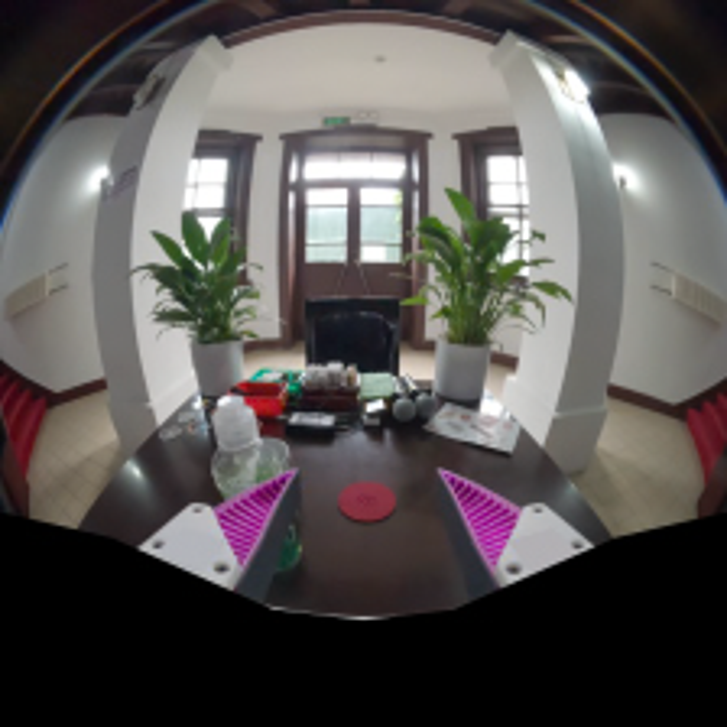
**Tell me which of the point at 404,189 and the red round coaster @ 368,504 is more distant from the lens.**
the point at 404,189

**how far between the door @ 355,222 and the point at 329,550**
3.65 m

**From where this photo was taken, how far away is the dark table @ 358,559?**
0.30 m

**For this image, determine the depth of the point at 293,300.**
3.65 m

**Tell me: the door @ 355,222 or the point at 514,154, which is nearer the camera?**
the point at 514,154

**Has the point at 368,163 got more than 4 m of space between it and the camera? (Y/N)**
N

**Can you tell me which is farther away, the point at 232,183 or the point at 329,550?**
the point at 232,183

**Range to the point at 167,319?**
0.58 m

